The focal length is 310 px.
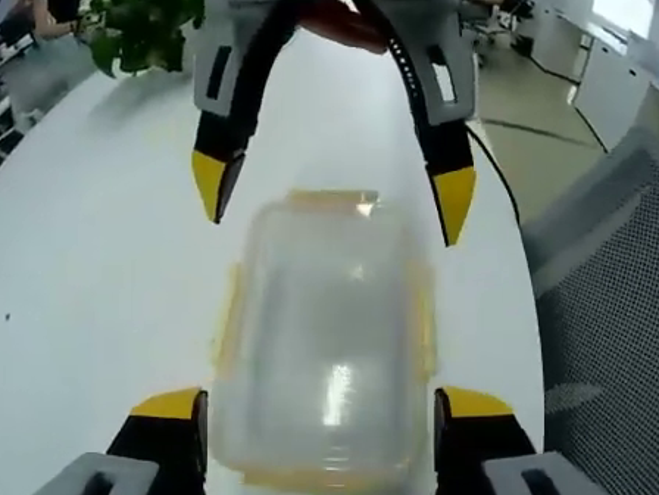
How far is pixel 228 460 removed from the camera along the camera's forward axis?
0.567 ft

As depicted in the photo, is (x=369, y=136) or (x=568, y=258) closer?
(x=568, y=258)

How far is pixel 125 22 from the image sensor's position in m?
0.358

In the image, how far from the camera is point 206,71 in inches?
4.93

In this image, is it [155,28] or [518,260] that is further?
[155,28]

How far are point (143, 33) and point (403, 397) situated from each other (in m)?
0.663

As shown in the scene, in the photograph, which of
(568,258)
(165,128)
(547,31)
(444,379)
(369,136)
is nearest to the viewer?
(444,379)

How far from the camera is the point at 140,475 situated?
0.048 metres

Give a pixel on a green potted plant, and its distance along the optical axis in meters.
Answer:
(146, 18), 0.368 meters

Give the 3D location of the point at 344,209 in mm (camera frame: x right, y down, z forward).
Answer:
(15, -36, 298)

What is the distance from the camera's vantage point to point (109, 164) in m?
0.387

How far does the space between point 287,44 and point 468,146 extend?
25.74 inches

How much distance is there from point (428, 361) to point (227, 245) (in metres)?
0.201

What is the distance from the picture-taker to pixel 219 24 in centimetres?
10.8

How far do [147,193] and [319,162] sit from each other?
21.4cm

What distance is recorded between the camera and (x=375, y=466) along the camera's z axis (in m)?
0.169

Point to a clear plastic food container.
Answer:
(322,330)

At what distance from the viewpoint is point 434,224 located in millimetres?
282

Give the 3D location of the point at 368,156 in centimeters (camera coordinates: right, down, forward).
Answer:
(4.4, -10.3, 34.3)
